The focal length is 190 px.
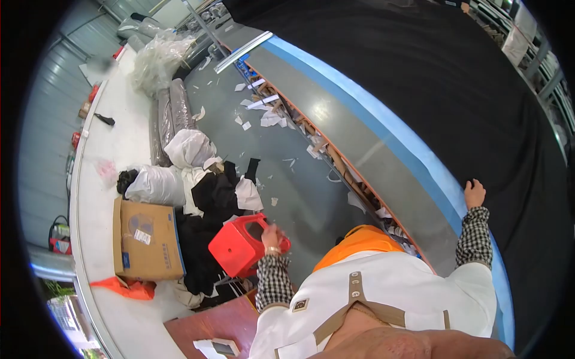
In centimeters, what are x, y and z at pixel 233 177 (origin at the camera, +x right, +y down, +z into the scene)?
(-56.7, 0.0, 147.2)

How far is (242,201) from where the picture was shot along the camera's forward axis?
1407mm

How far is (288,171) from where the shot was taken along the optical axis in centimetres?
148.9

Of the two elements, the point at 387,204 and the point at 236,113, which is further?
the point at 236,113

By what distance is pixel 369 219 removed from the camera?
1283 mm

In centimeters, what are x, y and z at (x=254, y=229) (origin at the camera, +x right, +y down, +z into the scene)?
(-34.5, 38.7, 130.7)

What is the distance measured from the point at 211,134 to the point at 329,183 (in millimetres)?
1405

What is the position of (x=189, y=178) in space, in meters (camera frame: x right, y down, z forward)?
(-1.026, 0.014, 1.468)

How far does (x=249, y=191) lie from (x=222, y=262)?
0.643 metres

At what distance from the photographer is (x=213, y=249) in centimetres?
100.3

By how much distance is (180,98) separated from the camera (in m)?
1.893

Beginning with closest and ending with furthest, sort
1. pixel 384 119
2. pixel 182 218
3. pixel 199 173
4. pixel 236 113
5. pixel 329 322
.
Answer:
pixel 329 322 < pixel 384 119 < pixel 182 218 < pixel 199 173 < pixel 236 113

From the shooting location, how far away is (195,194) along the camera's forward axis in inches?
58.34

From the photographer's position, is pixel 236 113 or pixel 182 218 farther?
pixel 236 113

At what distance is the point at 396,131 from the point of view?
0.585 m

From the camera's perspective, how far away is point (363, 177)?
59.1 cm

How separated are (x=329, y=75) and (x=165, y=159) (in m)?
1.994

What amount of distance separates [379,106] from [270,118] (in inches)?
47.84

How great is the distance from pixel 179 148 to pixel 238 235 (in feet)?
3.549

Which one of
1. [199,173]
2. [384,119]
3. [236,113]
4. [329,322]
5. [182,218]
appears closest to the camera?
[329,322]

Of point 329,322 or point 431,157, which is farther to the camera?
point 431,157

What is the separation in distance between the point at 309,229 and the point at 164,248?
1.082 metres

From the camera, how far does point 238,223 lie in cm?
110.0
